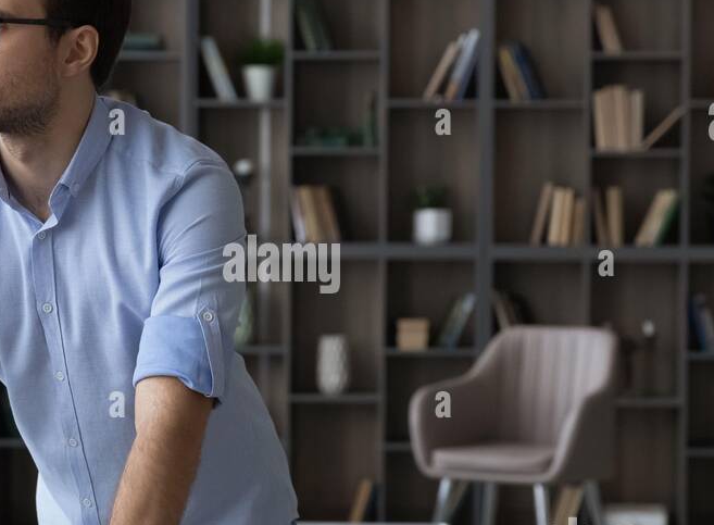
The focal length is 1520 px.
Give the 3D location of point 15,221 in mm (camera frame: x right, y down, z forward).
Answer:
(-413, -50, 1821)

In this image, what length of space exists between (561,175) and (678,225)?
559 mm

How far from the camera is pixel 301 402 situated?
6705 mm

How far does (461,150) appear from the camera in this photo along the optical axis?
6704 millimetres

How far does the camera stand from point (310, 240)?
6.48 m

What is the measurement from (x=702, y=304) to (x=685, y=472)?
0.71m

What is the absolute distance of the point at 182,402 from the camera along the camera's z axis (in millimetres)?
1680

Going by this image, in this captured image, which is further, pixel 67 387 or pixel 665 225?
pixel 665 225

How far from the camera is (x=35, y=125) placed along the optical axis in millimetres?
1742

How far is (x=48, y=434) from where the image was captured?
1.86m

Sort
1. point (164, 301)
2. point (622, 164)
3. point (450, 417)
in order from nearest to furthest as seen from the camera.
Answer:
point (164, 301) < point (450, 417) < point (622, 164)

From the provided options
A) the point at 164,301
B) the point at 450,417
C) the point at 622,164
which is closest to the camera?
the point at 164,301

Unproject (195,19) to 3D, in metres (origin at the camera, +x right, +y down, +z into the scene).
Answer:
(-0.69, -1.03, 6.45)

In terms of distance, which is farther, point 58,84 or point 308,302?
point 308,302

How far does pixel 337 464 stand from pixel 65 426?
4.93m

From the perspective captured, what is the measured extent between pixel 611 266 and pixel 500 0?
1252mm

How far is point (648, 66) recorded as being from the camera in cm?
663

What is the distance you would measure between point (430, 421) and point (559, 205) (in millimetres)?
1353

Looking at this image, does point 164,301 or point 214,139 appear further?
point 214,139

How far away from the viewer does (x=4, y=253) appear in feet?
5.99

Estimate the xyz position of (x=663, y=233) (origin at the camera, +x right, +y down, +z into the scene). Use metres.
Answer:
(1.28, -0.12, 6.41)

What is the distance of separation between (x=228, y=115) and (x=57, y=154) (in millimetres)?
4972

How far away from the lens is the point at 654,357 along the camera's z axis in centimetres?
663
